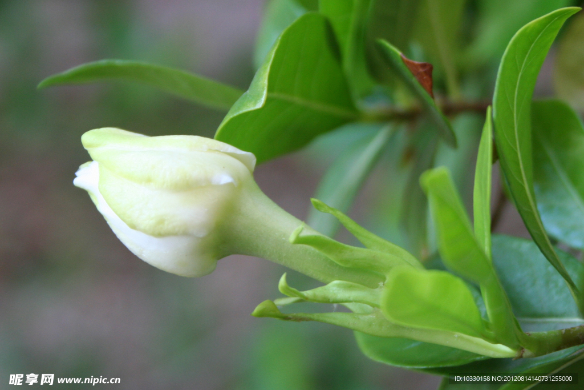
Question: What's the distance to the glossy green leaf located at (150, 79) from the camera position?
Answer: 0.111m.

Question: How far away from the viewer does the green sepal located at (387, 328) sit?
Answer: 0.078m.

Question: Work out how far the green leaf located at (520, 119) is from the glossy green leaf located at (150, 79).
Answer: 0.067m.

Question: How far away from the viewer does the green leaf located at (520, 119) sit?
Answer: 0.086m.

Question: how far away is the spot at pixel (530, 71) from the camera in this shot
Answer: 0.083m.

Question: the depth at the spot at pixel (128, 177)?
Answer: 0.075m.

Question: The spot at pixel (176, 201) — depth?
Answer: 0.075m.

